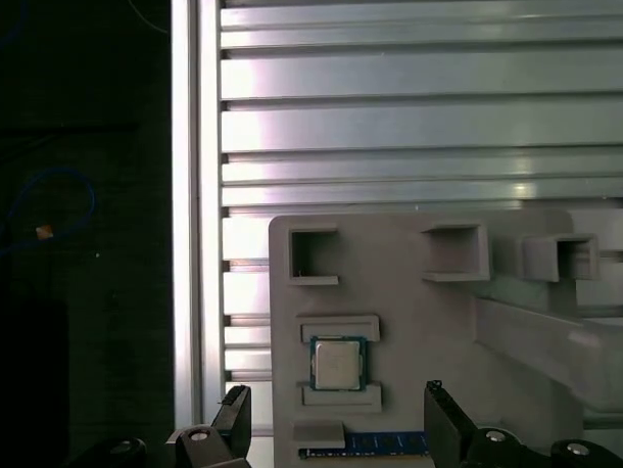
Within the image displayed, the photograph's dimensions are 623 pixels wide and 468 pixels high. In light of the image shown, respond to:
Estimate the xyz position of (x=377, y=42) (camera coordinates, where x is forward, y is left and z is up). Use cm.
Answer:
(30.3, -5.0, 14.4)

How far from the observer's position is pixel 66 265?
3.829 ft

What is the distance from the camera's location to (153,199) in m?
1.171

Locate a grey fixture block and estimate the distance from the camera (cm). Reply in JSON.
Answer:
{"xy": [427, 324], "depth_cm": 28.4}

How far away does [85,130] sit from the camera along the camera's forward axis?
1.183 meters

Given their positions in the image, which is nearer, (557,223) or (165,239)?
(557,223)

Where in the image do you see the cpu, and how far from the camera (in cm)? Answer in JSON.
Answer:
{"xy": [339, 363], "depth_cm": 27.1}

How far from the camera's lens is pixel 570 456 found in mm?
91

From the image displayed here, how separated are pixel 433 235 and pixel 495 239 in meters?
0.045

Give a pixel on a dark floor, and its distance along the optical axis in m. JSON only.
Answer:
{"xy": [79, 345], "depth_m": 1.148}

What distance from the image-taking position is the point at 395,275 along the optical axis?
11.29 inches

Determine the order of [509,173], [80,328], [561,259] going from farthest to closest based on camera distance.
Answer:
[80,328] → [509,173] → [561,259]

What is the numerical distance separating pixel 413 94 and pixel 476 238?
0.120 m

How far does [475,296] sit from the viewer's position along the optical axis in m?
0.284

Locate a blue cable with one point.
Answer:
(49, 180)

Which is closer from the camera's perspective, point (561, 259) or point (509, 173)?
point (561, 259)

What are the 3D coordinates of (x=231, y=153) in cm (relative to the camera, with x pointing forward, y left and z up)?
(30.4, 6.0, 6.0)

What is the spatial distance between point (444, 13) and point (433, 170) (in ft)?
0.392

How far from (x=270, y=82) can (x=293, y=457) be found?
27.3 cm

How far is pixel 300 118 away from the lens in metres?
0.302

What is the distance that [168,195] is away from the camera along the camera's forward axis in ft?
3.839
